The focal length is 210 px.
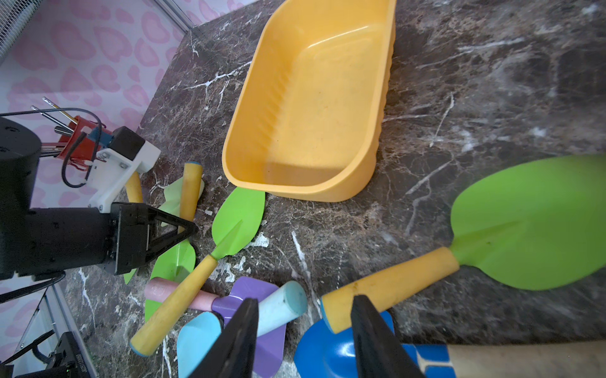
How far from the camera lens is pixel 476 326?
0.473 feet

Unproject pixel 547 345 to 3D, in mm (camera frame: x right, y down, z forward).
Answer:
(139, 82, 119)

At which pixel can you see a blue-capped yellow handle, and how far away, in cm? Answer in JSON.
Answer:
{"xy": [191, 186], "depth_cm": 30.9}

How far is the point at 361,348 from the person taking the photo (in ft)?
0.274

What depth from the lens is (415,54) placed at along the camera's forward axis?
0.231m

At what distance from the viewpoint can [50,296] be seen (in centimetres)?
49.8

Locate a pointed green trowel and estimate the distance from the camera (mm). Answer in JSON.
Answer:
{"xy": [239, 216], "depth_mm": 269}

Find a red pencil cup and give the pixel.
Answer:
(84, 150)

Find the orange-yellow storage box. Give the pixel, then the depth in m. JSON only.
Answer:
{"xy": [314, 107], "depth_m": 0.271}

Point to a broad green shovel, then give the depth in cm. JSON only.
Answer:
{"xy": [531, 222], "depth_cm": 14.3}

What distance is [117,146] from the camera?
233mm

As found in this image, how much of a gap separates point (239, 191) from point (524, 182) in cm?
27.4

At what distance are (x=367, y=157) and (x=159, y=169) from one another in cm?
44.0

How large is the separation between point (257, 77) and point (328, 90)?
3.51 inches

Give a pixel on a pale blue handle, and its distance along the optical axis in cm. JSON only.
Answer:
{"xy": [281, 309], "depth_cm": 16.9}

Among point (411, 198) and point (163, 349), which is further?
point (163, 349)

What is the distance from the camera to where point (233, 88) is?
395mm

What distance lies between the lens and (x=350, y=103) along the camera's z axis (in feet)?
0.811

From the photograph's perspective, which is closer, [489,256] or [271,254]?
[489,256]

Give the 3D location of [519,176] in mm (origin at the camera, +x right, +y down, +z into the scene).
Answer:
(155, -9, 150)

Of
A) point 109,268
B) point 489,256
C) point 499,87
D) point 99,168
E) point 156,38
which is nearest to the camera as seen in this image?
point 489,256

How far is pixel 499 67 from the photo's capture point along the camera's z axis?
18.7 centimetres

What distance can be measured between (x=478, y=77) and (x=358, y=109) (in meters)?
0.108
